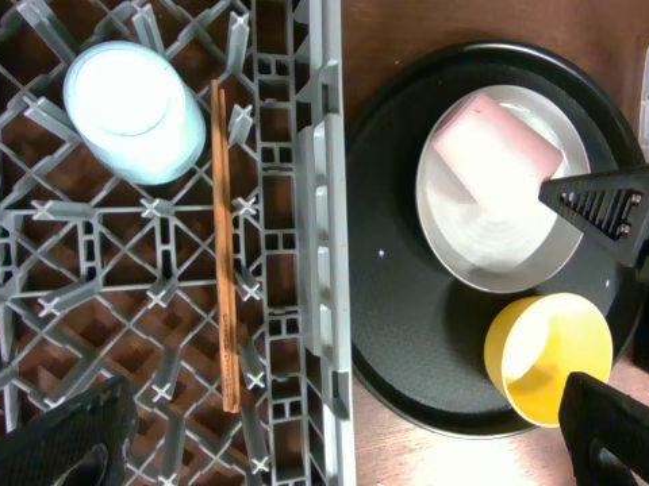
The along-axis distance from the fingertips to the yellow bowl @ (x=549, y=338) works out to 28.1 cm.
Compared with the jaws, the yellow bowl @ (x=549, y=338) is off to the right.
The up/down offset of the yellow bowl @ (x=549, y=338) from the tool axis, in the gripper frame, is 20.5 cm down.
